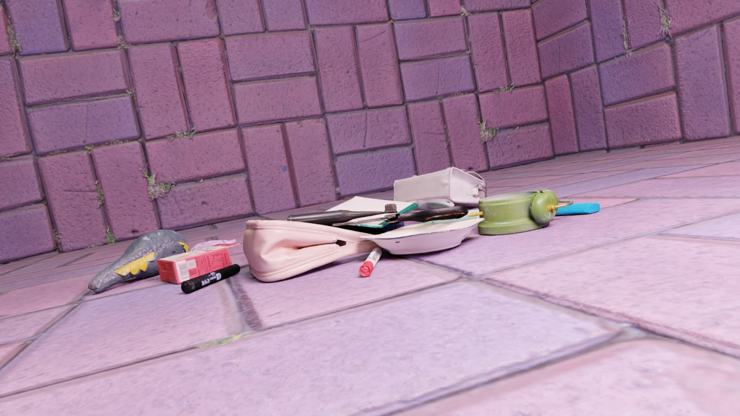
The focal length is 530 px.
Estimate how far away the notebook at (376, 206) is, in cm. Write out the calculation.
Edge pixels: (326, 210), (416, 205)
Physical span across the line of sight ≈ 18.0 cm
Apparent span = √((416 - 326)² + (210 - 205)²) = 90 px
Depth = focal length × physical span / apparent span = 530 × 18.0 / 90 = 106.0 cm
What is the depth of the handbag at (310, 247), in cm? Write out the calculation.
Edge pixels: (242, 241), (378, 246)
Physical span across the line of sight ≈ 22.7 cm
Apparent span = √((378 - 242)² + (246 - 241)²) = 136 px
Depth = focal length × physical span / apparent span = 530 × 22.7 / 136 = 88.5 cm
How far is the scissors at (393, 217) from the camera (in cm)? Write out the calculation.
Edge pixels: (333, 225), (468, 211)
Physical span across the line of sight ≈ 22.8 cm
Apparent span = √((468 - 333)² + (225 - 211)²) = 136 px
Depth = focal length × physical span / apparent span = 530 × 22.8 / 136 = 88.9 cm
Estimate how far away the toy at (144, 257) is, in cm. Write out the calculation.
Edge pixels: (94, 293), (174, 231)
Physical span across the line of sight ≈ 21.9 cm
Apparent span = √((174 - 94)² + (293 - 231)²) = 101 px
Depth = focal length × physical span / apparent span = 530 × 21.9 / 101 = 114.9 cm
